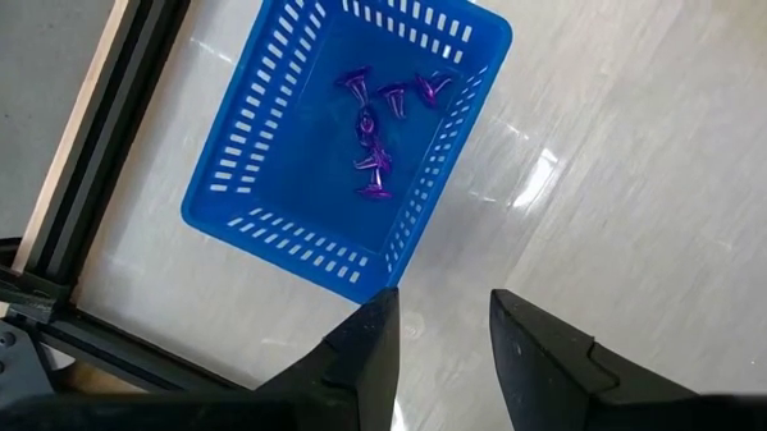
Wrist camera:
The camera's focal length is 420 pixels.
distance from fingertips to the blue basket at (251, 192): 0.18 metres
